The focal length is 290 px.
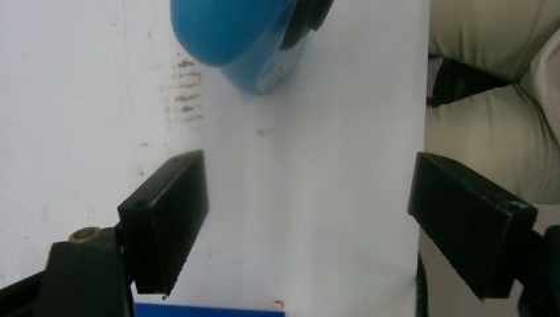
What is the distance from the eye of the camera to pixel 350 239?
303 millimetres

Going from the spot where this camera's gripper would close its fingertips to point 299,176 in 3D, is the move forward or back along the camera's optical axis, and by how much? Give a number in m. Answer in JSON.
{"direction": "forward", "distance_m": 0.184}

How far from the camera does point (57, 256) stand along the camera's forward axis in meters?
0.061

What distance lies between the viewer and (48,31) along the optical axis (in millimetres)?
294

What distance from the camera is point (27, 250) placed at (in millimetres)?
328

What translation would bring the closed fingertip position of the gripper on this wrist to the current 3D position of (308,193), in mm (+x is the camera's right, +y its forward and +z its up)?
(19, 185, -29)

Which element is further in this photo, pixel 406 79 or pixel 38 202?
pixel 38 202

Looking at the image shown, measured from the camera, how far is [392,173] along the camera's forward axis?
29.1 centimetres

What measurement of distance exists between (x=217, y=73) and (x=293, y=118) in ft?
0.294

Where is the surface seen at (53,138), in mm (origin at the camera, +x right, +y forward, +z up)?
(-247, 309, 23)

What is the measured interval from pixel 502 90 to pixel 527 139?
0.094 m

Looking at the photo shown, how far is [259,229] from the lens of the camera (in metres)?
0.307

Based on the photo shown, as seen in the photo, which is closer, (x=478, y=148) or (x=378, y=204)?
(x=378, y=204)

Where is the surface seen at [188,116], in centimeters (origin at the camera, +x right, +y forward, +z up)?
(-9.5, 29.6, 4.3)

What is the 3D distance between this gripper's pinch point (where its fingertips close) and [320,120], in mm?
183

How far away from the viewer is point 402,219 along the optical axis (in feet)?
0.974

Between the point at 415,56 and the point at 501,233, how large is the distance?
25.1 centimetres

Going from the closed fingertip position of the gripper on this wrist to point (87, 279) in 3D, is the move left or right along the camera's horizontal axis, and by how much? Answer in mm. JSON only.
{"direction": "left", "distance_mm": 47}

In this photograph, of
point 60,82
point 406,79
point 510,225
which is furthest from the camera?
point 60,82

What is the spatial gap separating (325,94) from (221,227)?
178 millimetres

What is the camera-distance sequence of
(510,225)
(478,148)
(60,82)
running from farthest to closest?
(478,148), (60,82), (510,225)

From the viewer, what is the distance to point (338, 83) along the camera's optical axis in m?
0.283

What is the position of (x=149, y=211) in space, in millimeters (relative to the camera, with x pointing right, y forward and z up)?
(-32, 70, -13)

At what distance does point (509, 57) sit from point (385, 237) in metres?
0.338

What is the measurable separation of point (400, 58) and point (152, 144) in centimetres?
26.6

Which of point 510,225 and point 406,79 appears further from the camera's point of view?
point 406,79

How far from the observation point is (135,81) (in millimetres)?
295
